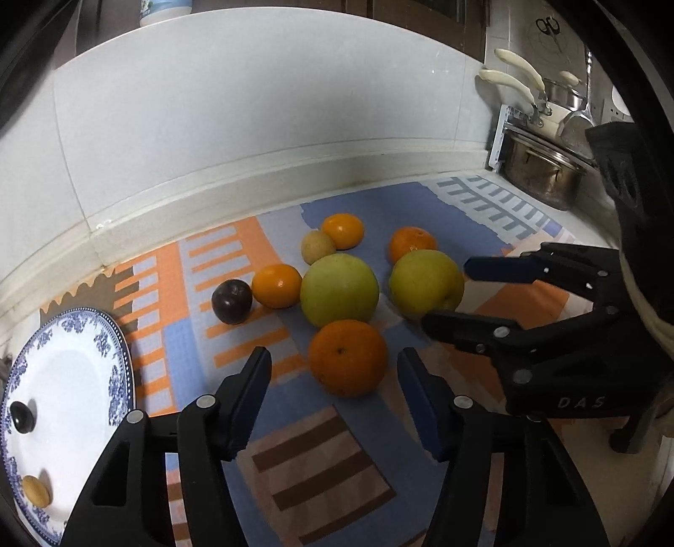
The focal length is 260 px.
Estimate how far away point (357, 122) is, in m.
0.293
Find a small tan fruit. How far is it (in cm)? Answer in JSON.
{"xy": [316, 244], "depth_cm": 20.1}
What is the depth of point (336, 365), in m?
0.118
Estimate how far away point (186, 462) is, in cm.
4.7
